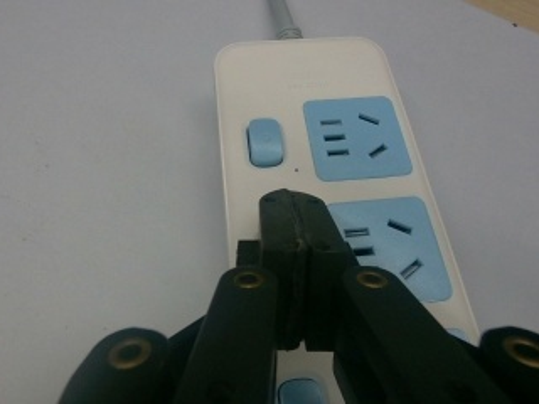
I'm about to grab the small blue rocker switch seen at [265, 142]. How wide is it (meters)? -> 0.012
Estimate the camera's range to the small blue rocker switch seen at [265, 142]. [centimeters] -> 12.6
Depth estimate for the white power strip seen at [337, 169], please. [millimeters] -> 125
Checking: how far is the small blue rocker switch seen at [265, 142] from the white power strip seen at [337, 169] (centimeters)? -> 2.6
